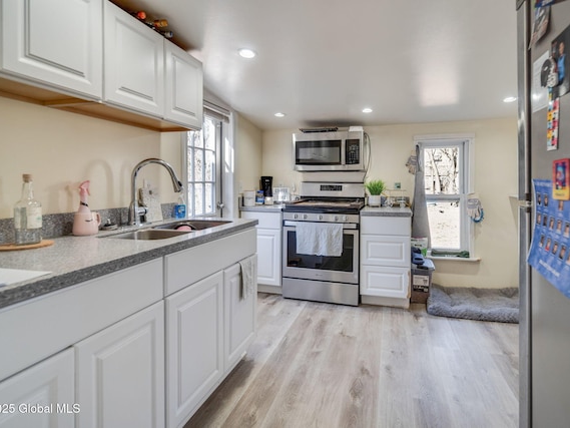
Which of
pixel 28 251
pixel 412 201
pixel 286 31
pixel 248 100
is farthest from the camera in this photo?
pixel 412 201

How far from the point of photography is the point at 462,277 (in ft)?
11.7

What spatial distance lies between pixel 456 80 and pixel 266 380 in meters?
2.50

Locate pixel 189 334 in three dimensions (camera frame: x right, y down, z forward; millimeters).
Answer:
(-435, 553, 1520)

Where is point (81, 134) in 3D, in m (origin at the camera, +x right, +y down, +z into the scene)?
(-1.04, -0.41, 1.72)

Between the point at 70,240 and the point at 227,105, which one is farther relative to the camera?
the point at 227,105

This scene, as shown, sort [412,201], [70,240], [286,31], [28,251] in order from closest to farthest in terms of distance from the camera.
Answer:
[28,251], [70,240], [286,31], [412,201]

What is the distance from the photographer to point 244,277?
2.04 meters

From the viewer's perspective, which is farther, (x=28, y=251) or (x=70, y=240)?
(x=70, y=240)

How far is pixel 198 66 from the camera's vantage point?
2.17m

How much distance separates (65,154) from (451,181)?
3.56m

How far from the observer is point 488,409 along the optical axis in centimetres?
167

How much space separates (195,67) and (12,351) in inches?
72.7

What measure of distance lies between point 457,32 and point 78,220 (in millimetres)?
2194

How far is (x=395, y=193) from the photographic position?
3.71 metres

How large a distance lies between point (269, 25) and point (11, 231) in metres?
1.57

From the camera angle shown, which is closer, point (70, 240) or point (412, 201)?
point (70, 240)

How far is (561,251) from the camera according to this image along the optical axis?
2.35ft

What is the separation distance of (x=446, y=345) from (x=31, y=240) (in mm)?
2617

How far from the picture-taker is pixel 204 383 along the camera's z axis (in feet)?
5.44

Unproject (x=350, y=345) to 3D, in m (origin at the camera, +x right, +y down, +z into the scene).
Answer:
(0.49, 0.98, 2.42)

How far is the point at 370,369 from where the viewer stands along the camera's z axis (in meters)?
2.09

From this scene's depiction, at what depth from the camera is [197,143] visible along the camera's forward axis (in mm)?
2920
